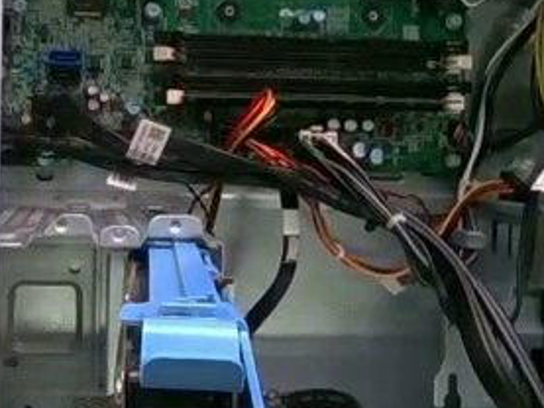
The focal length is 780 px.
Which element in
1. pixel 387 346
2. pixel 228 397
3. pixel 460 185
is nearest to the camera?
pixel 228 397

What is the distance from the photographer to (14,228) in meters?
0.261

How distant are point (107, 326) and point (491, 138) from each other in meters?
0.224

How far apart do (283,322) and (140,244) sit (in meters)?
0.192

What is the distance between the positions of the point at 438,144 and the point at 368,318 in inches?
3.91

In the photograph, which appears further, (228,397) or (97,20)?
(97,20)

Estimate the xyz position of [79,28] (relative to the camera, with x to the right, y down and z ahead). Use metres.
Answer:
(-0.094, -0.086, 0.370)

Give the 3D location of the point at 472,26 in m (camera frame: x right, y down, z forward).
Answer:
(0.105, -0.095, 0.429)

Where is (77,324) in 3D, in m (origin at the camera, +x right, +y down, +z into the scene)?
(-0.099, 0.062, 0.394)

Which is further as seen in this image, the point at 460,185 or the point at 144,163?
the point at 460,185

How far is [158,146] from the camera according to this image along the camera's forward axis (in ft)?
1.025

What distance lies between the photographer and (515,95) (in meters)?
0.436

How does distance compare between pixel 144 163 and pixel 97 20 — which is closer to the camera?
pixel 144 163

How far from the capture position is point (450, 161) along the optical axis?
421 mm

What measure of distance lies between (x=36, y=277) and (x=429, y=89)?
22.0 centimetres

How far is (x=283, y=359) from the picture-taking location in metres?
0.426

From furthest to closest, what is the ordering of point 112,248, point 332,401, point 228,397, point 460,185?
point 460,185
point 332,401
point 112,248
point 228,397

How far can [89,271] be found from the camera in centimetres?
39.3

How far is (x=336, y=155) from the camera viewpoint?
1.196 feet

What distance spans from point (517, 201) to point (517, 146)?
2.68 inches

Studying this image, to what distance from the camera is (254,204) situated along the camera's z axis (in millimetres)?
415

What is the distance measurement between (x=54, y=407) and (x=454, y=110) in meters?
0.252

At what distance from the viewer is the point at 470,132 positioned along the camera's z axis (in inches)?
16.64
